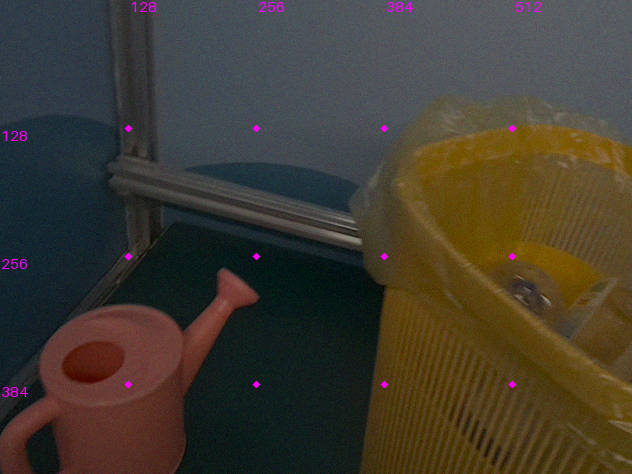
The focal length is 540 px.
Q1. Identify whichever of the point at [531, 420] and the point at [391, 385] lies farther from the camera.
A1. The point at [391, 385].

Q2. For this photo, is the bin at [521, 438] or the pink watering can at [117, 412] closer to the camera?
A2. The bin.

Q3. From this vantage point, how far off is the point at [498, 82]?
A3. Approximately 552 millimetres.

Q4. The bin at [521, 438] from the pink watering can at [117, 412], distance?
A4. Approximately 279 millimetres.

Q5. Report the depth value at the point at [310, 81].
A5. Approximately 603 millimetres.

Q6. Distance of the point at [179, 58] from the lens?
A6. Approximately 626 millimetres.

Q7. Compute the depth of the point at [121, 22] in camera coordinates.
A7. Approximately 600 millimetres.

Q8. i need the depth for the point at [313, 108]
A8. Approximately 622 millimetres.

